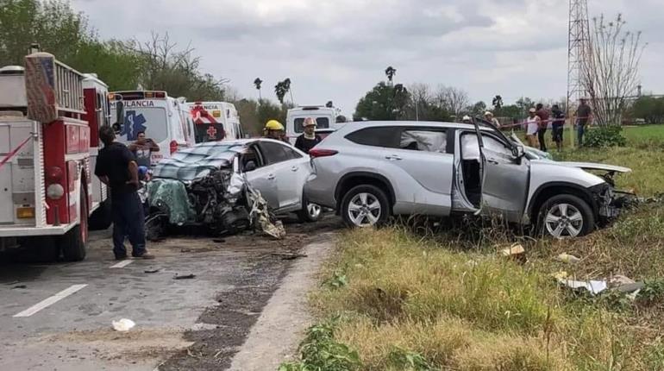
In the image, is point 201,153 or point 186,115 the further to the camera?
point 186,115

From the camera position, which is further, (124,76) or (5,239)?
(124,76)

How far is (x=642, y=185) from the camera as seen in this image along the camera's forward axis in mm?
14492

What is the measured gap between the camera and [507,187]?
1061 centimetres

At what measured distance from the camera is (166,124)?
52.2 feet

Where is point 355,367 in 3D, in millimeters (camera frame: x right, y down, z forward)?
(151, 1159, 4910)

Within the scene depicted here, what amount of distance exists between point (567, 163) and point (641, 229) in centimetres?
223

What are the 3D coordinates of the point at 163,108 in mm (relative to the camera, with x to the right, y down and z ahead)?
(-3482, -1594, 15883)

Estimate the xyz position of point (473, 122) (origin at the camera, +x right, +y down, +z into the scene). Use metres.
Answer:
(1.99, -0.88, 10.79)

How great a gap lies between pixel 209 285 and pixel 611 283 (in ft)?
13.6

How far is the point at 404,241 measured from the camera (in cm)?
983

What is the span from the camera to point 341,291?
23.4ft

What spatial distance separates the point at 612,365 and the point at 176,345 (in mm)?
3258

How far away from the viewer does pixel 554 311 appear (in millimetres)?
5703

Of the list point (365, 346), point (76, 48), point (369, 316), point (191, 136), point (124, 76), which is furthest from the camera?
point (124, 76)

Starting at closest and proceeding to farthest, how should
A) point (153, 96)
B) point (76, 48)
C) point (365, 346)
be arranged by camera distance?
point (365, 346), point (153, 96), point (76, 48)

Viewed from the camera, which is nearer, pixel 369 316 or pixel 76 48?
pixel 369 316

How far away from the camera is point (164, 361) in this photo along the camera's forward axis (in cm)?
563

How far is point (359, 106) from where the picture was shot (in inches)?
2312

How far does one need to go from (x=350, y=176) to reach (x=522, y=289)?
5.60 m

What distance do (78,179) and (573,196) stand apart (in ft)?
21.7

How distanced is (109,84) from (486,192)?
2642 cm

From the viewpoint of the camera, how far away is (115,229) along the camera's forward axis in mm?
10266
